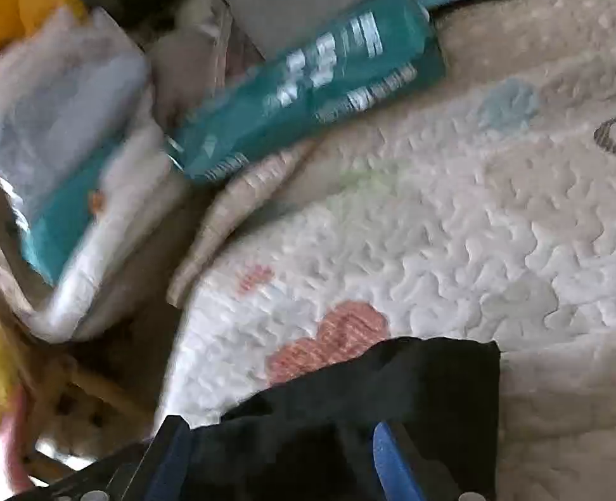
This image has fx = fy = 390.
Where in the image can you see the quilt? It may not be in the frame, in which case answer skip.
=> [571, 240]
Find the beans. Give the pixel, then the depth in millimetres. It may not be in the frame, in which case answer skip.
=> skip
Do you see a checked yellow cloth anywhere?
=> No.
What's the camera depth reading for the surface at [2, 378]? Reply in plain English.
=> The surface at [2, 378] has a depth from the camera of 580 millimetres.
